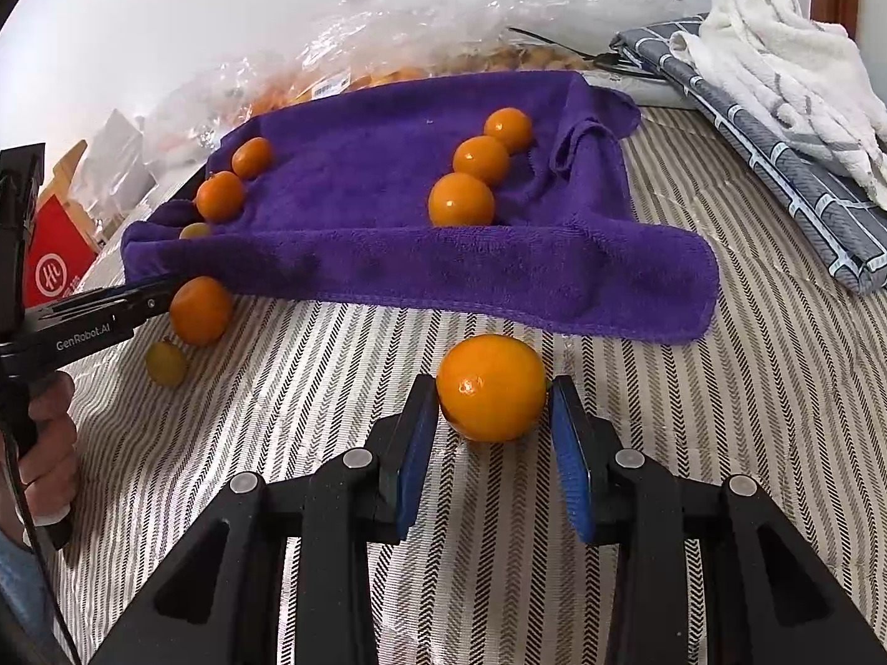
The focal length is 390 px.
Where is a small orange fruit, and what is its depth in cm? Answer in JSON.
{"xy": [491, 386], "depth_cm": 10.4}
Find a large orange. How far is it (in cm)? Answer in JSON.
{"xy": [201, 310], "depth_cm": 15.6}
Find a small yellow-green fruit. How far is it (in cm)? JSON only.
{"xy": [166, 361], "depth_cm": 14.1}
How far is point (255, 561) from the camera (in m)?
0.047
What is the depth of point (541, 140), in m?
0.232
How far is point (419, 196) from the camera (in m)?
0.217
